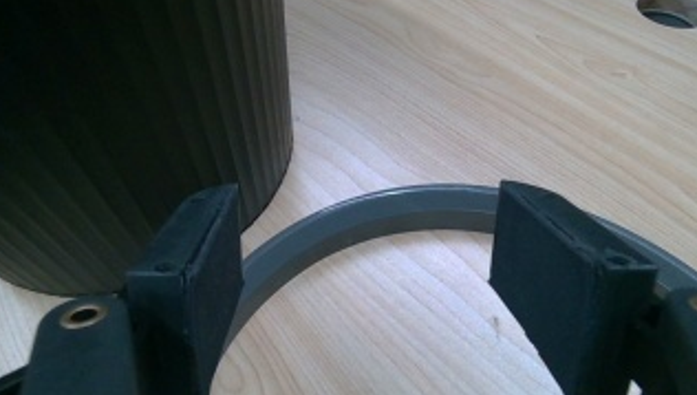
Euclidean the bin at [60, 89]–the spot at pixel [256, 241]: 5.1 inches
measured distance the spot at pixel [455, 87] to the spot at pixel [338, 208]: 5.3 inches
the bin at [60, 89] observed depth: 5.3 inches
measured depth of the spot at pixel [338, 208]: 9.1 inches
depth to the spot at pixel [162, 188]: 7.3 inches
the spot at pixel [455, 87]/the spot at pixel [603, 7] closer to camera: the spot at pixel [455, 87]
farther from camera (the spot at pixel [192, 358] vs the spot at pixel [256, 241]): the spot at pixel [256, 241]
